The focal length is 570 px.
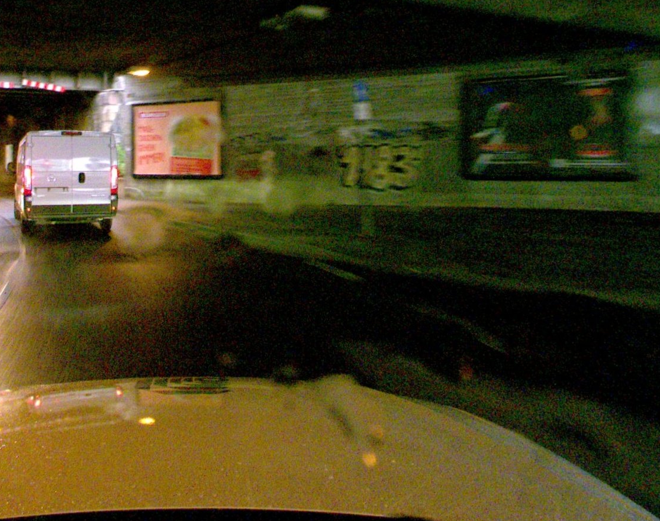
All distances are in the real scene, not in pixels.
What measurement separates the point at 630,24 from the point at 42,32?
13.2 metres

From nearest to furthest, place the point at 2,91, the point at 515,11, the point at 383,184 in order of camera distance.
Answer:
1. the point at 515,11
2. the point at 383,184
3. the point at 2,91

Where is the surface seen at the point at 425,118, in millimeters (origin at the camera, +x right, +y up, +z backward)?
(2639, 4084, -17562)

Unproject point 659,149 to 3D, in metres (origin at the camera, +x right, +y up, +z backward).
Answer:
(7.68, 2.81, -16.35)

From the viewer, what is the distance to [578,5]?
43.7ft

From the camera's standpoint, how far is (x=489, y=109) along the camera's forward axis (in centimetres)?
1701

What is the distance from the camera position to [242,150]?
19.1m

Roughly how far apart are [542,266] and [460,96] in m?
9.58

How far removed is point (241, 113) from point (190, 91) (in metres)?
2.11

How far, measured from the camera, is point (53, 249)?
9.60 m

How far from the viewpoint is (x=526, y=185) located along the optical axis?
17.2 meters

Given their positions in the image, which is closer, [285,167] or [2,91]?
[285,167]

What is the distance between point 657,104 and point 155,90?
47.5 feet

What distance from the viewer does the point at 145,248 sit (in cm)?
991

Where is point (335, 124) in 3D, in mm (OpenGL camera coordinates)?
(142, 4165, -18242)

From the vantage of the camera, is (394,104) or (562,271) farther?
(394,104)

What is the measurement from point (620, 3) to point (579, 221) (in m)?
4.94

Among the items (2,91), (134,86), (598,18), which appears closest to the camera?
(598,18)

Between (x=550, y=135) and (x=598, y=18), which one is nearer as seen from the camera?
(x=598, y=18)

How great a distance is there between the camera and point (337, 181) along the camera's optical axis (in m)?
18.5

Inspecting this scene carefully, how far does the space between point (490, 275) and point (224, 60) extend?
410 inches

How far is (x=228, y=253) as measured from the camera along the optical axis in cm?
970

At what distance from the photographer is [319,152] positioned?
18.5m
